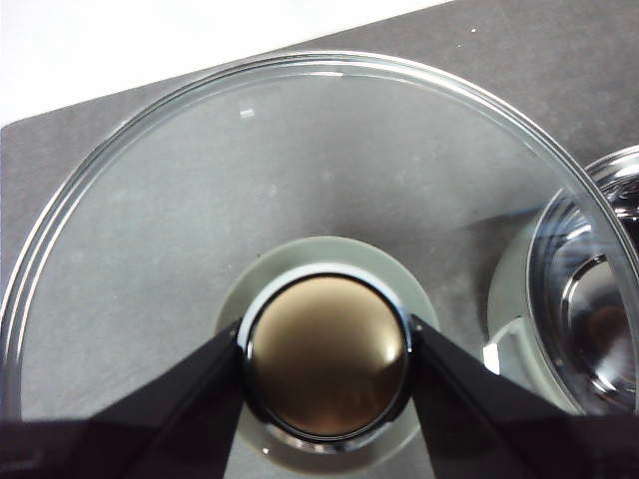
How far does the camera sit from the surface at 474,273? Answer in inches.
18.3 in

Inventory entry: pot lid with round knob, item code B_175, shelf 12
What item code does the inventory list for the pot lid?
B_175

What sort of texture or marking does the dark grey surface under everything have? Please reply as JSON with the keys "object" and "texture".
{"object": "dark grey surface", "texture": "finely speckled"}

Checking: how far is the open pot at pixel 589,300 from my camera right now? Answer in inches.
15.1 in

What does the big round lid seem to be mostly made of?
Clear glass

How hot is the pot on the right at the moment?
Can't tell from the photo

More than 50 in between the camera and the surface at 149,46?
no

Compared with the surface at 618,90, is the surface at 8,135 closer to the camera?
no

